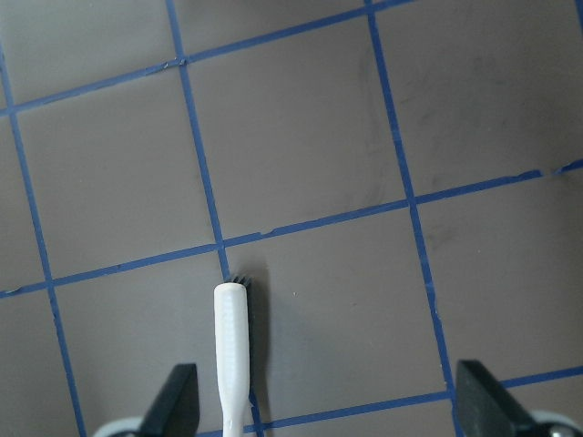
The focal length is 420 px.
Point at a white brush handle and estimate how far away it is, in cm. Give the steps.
Location: (231, 322)
Endpoints: (217, 360), (249, 359)
Span in the image = √((249 − 217)² + (360 − 359)²) = 32 px
Real span ≈ 3.6 cm
Distance from the camera = focal length × real span ÷ span in the image = 420 × 3.6 ÷ 32 = 47.2 cm
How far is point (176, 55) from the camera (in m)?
0.534
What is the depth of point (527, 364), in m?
0.501
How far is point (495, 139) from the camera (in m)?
0.499
